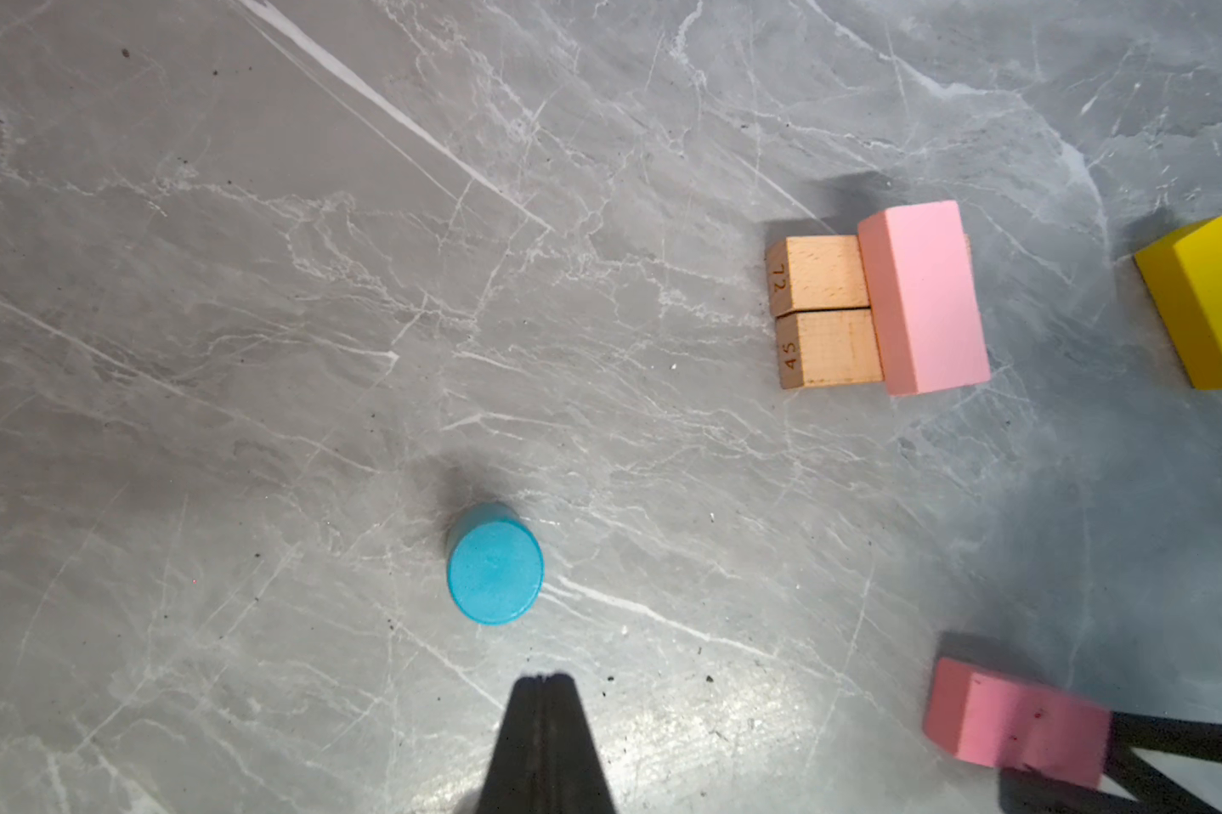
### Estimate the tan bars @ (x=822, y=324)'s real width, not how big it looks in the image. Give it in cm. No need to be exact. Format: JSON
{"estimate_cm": 3}

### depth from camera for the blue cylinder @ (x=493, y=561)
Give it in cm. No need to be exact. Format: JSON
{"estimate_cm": 17}

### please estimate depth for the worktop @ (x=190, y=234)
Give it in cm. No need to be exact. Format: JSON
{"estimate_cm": 19}

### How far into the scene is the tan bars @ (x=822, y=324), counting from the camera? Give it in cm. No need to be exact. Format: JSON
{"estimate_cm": 20}

